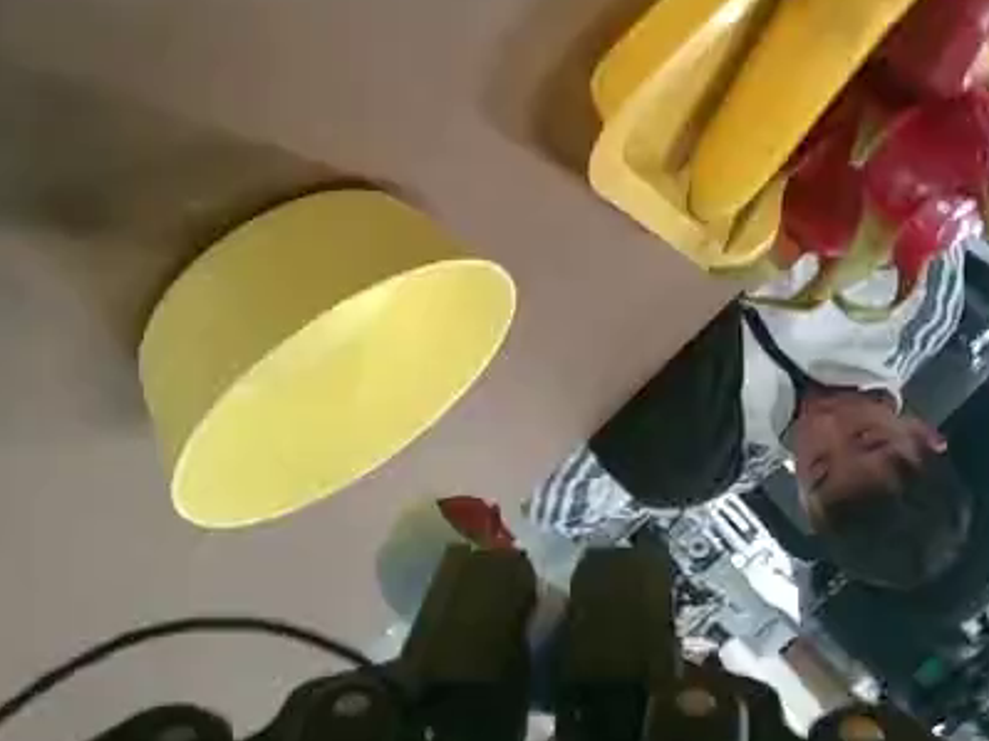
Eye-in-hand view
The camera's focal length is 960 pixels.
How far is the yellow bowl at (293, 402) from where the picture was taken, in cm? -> It's roughly 32.9 centimeters from the lens.
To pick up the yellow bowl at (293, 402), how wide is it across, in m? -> Close to 0.095 meters.
